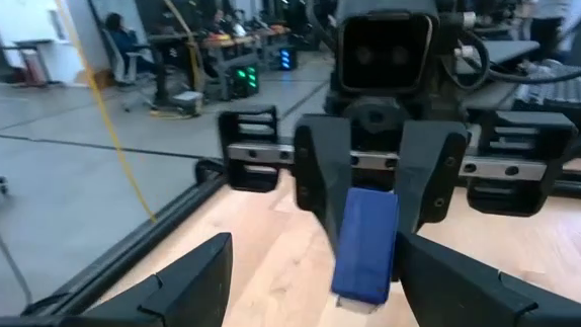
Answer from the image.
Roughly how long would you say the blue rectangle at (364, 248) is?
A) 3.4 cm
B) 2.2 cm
A)
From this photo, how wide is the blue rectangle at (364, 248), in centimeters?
1.7 cm
